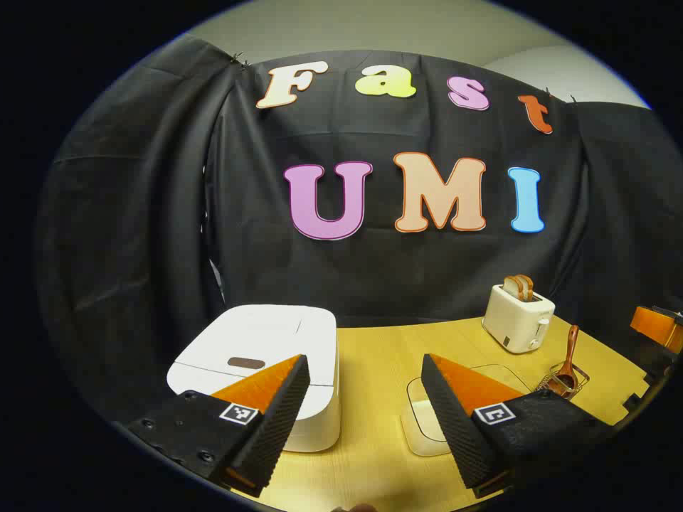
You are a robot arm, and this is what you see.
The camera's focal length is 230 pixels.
Prompt: Is pixel [480, 413] at a shallower depth than pixel [241, 388]? (Y/N)
Response: Y

Prompt: Quick one: depth of pixel [255, 386], in centimeters? No need to be exact.
Response: Approx. 9 centimetres

Prompt: Give me the range from the camera to pixel [479, 385]. [centimeters] No need to be exact.
Response: Approx. 8 centimetres

Prompt: I need to know if pixel [464, 387] is closer than 20 centimetres to the camera. (Y/N)
Response: Y

Prompt: What's the depth to pixel [433, 382], in centimeters? No need to be exact.
Response: Approx. 11 centimetres

Prompt: What distance separates pixel [285, 382] from the camera, in centimeters? No need to be exact.
Response: Approx. 10 centimetres

